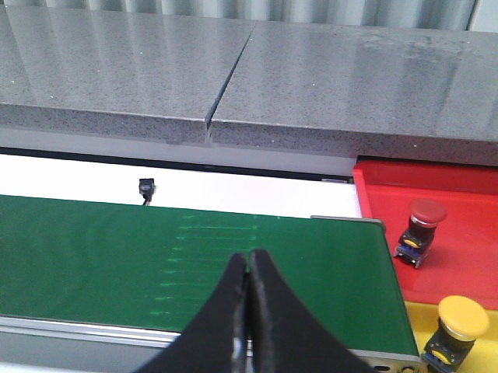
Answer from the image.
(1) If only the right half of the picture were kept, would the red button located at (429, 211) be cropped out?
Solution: no
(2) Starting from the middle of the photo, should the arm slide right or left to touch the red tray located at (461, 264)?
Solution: right
